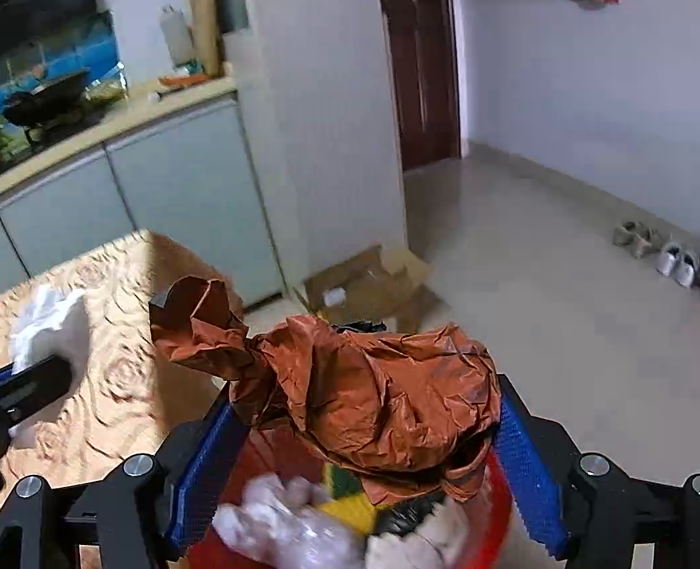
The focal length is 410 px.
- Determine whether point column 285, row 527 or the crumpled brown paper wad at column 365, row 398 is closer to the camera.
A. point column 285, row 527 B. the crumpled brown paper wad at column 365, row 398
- B
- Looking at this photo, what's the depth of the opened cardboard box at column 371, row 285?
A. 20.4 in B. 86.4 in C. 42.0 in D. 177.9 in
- C
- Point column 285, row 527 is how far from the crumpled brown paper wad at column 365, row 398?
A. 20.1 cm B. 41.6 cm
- A
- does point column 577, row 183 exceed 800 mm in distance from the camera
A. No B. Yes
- B
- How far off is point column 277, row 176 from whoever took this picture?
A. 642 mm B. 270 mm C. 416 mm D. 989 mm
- D
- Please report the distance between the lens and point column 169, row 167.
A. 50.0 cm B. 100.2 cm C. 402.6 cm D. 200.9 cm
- B
